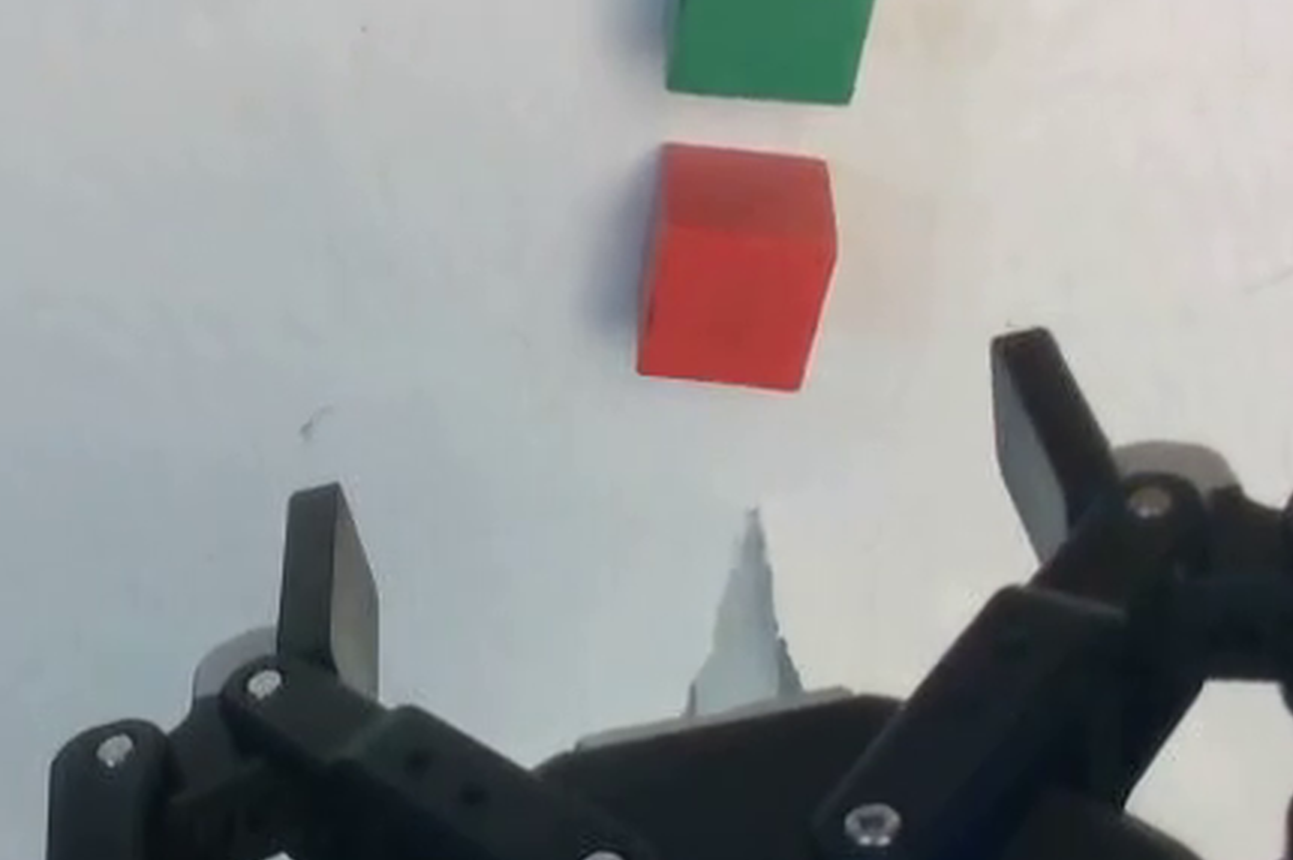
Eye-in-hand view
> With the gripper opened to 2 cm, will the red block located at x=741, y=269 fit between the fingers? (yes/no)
No
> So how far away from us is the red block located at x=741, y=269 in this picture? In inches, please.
It's roughly 20.0 in from the lens.
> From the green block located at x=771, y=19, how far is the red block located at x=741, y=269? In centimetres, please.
approx 7.0 cm
